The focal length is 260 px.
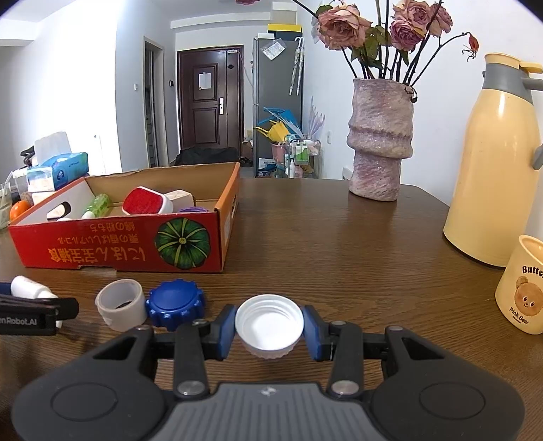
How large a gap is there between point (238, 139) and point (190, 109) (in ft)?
3.437

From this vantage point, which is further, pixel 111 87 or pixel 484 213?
pixel 111 87

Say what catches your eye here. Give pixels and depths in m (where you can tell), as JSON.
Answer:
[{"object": "box", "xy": [110, 248], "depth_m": 0.249}, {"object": "bear mug", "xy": [530, 287]}, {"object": "red brush", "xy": [142, 202], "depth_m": 0.361}, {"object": "yellow thermos", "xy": [498, 164]}, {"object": "tape roll", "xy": [121, 305]}, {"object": "green bottle", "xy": [98, 204], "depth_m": 0.402}]

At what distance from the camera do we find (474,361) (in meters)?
0.148

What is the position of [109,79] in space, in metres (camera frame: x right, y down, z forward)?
(-1.667, -1.531, 2.063)

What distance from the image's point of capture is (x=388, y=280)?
0.260 metres

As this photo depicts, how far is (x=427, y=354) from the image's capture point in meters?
0.067

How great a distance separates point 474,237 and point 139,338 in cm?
39.9

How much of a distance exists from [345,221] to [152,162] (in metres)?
3.640

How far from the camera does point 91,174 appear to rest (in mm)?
2447

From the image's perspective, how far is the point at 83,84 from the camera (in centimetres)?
202.0

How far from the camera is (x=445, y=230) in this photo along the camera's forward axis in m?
0.358

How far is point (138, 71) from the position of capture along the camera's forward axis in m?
2.635

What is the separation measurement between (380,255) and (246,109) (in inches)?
179.75

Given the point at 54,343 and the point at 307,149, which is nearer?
the point at 54,343

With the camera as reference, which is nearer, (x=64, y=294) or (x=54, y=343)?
(x=54, y=343)

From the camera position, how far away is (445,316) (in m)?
0.204

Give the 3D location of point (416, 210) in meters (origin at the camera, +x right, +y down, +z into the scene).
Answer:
(0.288, -0.027, 0.465)
